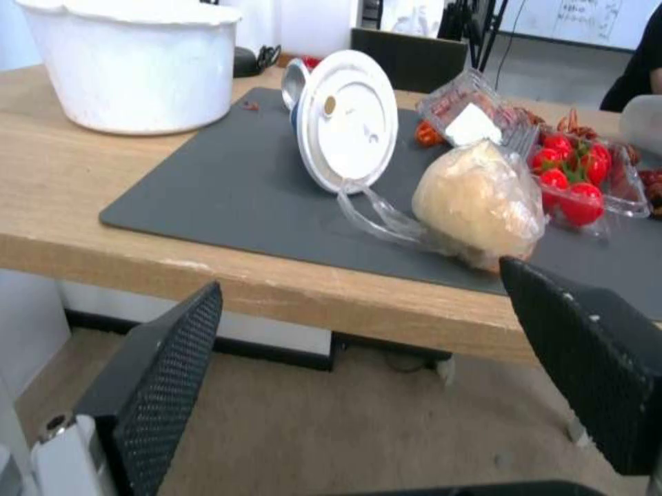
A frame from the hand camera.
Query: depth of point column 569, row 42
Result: It's roughly 224.6 centimeters from the lens.
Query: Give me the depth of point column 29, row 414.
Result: Roughly 95.6 centimeters from the viewpoint.
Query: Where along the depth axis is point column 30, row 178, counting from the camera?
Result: Roughly 27.7 centimeters from the viewpoint.
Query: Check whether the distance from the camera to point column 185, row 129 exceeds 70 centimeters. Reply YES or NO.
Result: NO.
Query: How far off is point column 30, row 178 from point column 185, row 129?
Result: I get 14.5 centimeters.
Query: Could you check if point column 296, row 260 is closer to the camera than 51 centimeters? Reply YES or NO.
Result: YES.
